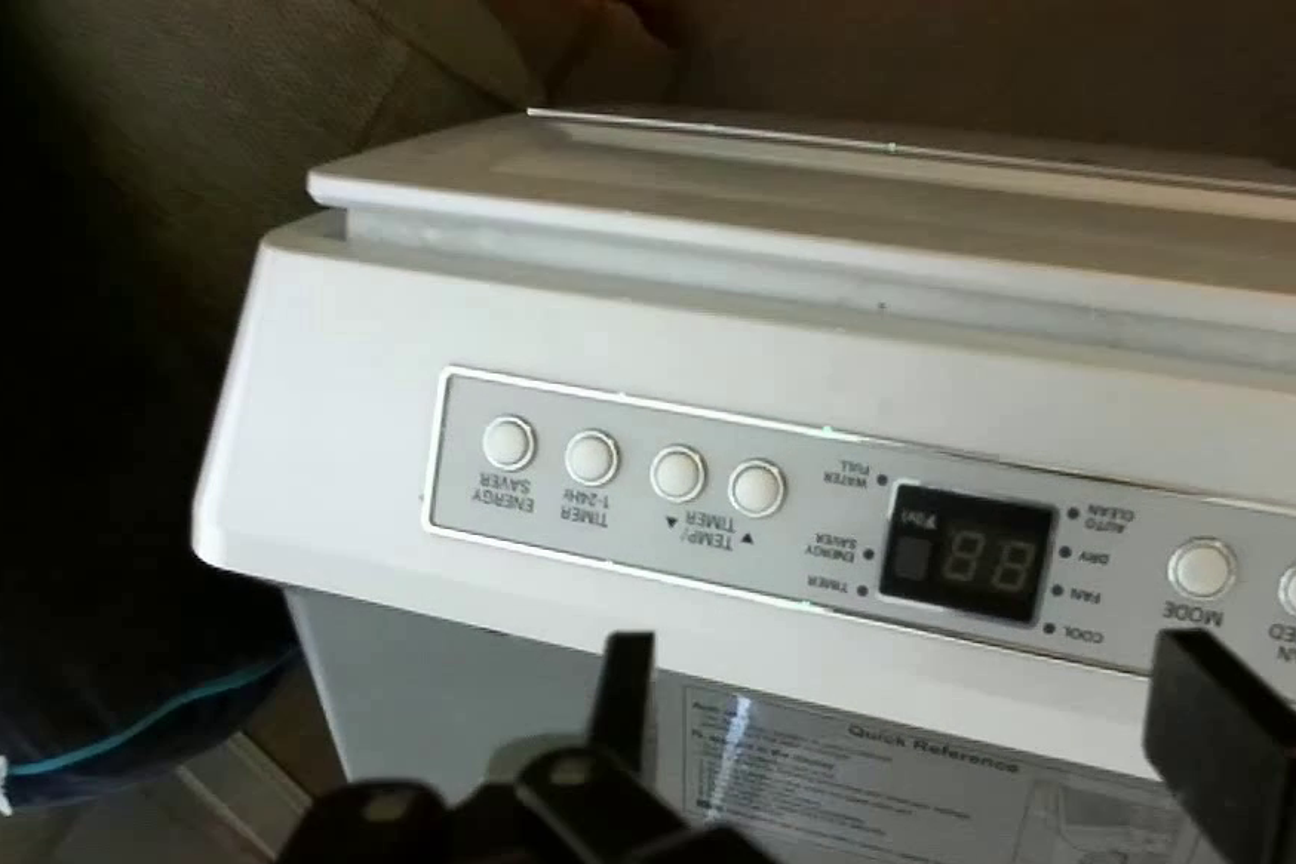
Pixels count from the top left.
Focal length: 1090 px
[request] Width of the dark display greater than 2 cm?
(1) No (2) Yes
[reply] (2)
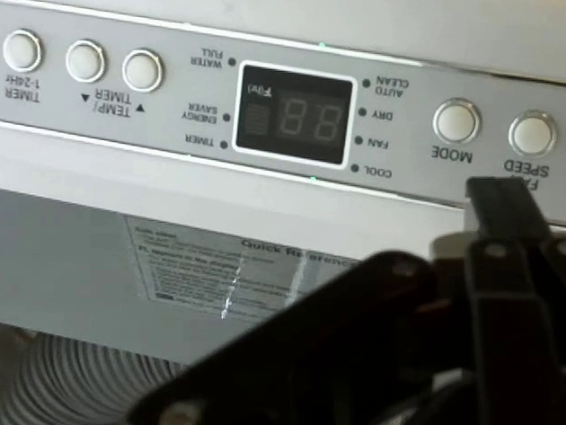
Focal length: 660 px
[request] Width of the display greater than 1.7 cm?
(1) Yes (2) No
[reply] (1)
